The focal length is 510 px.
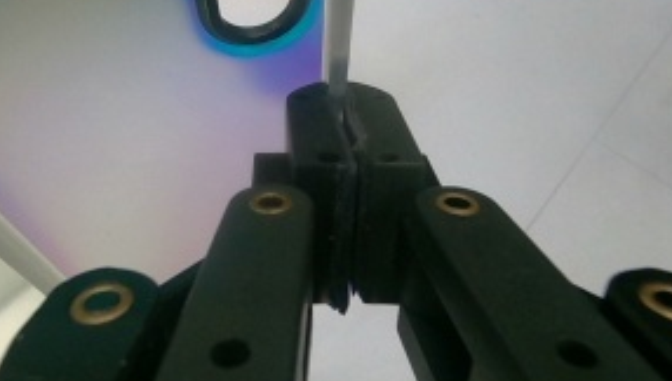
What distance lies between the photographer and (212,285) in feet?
0.206

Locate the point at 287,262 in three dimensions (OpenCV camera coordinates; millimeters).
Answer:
(-6, 9, 68)

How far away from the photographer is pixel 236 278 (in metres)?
0.064

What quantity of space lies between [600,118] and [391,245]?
354mm

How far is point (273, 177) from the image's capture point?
97 millimetres

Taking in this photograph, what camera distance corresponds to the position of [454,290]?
68 millimetres

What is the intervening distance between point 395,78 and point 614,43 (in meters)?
0.197

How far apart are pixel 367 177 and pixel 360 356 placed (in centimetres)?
20.6

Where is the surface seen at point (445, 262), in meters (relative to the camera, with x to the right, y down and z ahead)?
(0.015, 0.010, 0.071)

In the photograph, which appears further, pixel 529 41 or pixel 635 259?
pixel 529 41

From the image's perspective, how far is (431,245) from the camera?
0.246 ft

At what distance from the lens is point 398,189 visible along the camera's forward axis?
0.089 m

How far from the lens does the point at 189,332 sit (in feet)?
0.184

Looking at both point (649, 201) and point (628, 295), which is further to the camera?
point (649, 201)

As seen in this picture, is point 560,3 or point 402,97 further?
point 560,3

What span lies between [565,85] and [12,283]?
0.397 metres

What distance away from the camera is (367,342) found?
0.915 feet
